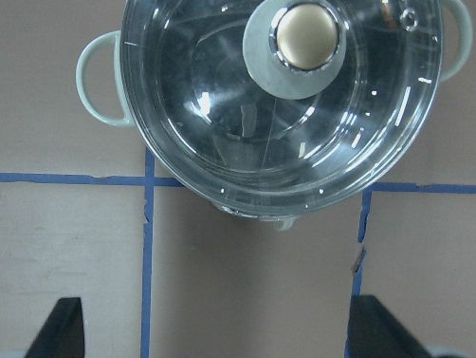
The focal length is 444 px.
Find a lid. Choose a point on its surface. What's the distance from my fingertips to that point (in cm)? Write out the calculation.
Where the fingertips would meet: at (214, 312), depth: about 15.9 cm
Lid: at (232, 121), depth: about 43.4 cm
Forward = object depth - fingertip depth = 43.4 - 15.9 = 27.5 cm
Right of the fingertips: about 3.7 cm
Down from the fingertips: about -12.0 cm
Total distance = sqrt(forward^2 + right^2 + down^2) = sqrt(27.5^2 + 3.7^2 + (-12.0)^2) = 30.2 cm
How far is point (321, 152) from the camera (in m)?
0.405
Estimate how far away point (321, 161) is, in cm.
39.2
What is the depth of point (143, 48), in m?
0.333
